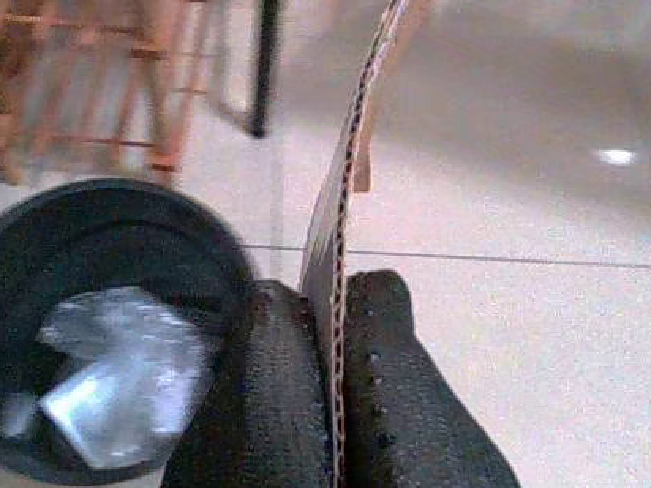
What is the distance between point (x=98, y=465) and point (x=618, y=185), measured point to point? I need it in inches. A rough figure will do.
30 inches
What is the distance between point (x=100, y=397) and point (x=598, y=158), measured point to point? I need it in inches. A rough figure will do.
29 inches
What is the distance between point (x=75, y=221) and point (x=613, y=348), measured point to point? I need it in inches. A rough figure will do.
25 inches
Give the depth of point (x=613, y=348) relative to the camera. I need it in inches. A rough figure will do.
31 inches
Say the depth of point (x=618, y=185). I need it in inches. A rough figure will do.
36 inches
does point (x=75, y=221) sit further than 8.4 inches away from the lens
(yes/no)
yes
